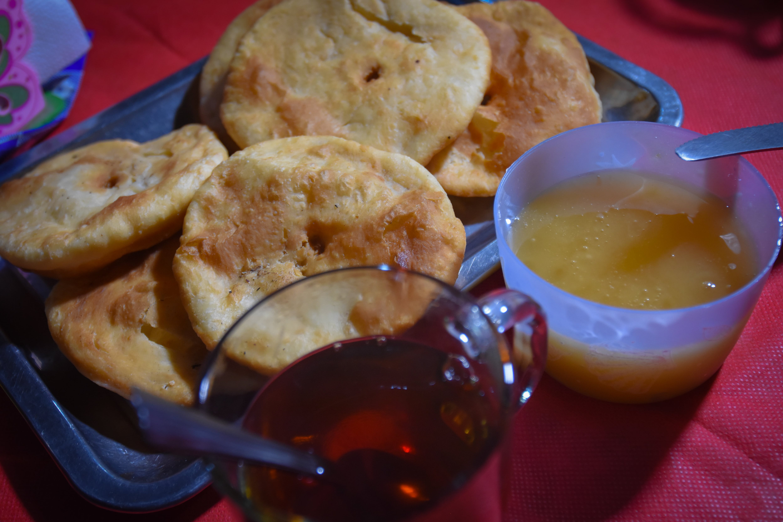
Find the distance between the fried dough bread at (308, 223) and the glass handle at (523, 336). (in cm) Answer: about 11.8cm
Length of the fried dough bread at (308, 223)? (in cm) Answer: about 11.3cm
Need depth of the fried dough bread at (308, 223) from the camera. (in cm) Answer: about 34.3cm
